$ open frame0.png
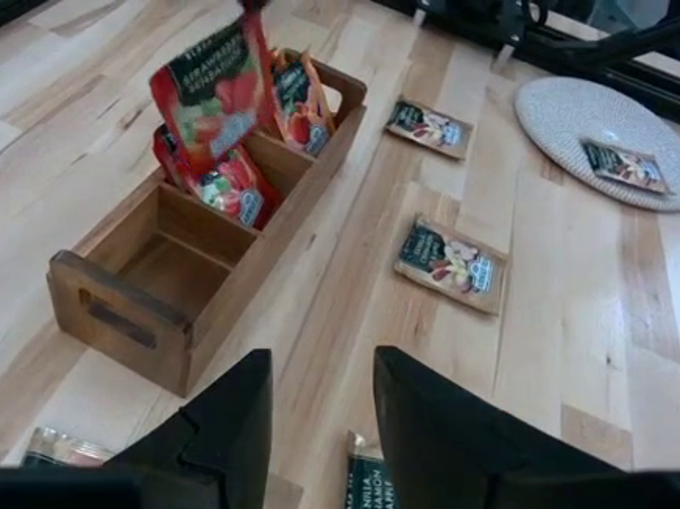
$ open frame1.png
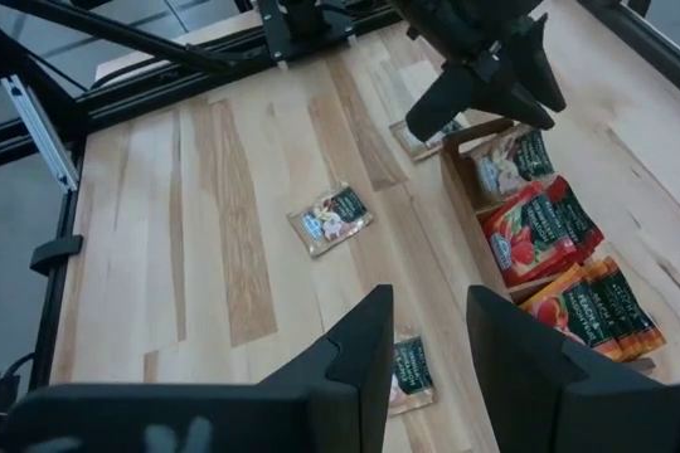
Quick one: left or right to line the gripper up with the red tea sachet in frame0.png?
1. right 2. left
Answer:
2
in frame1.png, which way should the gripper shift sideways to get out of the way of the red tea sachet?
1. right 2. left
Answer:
2
